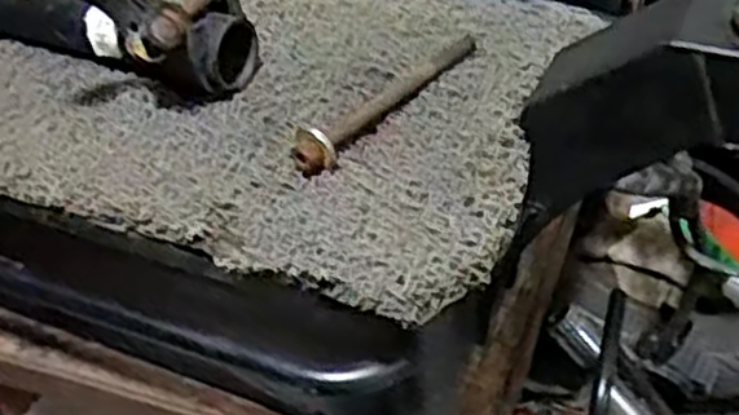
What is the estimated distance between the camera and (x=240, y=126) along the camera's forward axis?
448 millimetres

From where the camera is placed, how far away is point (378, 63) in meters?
0.474

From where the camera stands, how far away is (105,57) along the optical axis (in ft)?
1.591

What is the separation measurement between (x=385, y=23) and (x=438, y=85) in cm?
7.0

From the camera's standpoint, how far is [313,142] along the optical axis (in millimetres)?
415

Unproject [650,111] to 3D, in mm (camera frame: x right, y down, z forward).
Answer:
(106, -36, 353)

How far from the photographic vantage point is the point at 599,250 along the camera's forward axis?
978mm

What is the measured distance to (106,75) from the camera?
1.596 ft

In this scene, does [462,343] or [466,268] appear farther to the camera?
[462,343]

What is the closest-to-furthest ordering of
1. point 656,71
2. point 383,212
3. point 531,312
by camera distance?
1. point 656,71
2. point 383,212
3. point 531,312

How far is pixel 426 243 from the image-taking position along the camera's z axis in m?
0.374

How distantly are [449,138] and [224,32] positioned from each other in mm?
119

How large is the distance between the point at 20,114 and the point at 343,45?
6.40 inches

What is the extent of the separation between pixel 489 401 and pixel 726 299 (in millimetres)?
528

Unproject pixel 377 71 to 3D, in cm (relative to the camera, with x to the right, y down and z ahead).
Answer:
(0.4, -6.7, 47.0)

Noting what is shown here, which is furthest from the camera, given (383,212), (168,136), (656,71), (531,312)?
(531,312)

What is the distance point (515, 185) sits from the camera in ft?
1.222

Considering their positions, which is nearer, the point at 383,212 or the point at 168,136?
the point at 383,212

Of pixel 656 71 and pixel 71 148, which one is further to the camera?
pixel 71 148

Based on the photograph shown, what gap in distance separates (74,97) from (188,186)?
0.097 meters

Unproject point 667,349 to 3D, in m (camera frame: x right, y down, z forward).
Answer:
(0.234, 0.112, 0.731)

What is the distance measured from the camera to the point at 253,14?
1.675 feet
